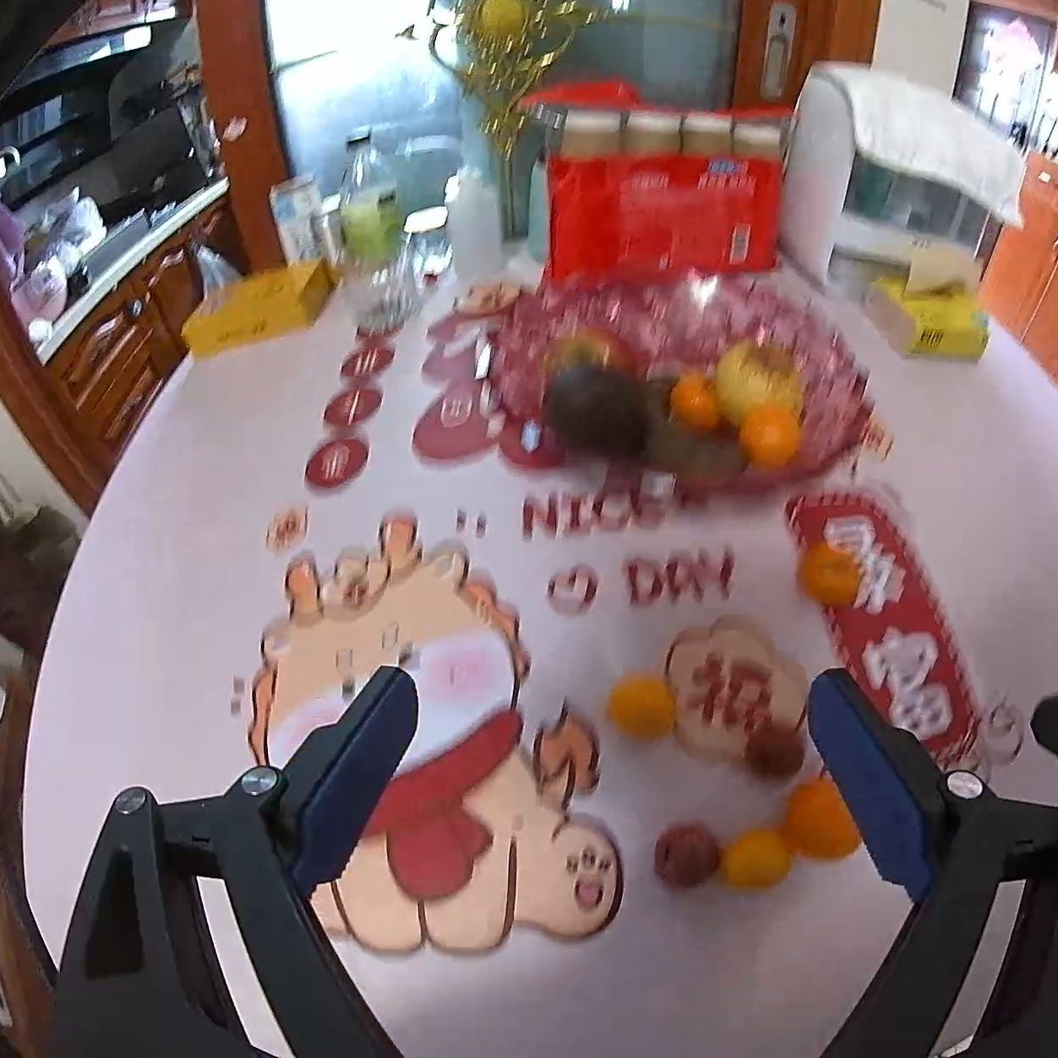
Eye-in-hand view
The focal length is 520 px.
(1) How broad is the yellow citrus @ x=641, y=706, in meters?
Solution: ~0.033 m.
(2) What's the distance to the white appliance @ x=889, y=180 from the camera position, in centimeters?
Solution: ~41.4 cm.
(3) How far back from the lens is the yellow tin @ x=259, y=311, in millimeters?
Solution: ~455 mm.
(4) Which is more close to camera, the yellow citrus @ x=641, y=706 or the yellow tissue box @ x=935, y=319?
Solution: The yellow citrus.
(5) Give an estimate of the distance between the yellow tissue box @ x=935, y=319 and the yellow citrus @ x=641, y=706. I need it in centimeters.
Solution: ~51.0 cm.
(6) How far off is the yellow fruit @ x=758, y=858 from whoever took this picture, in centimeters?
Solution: ~19.2 cm.
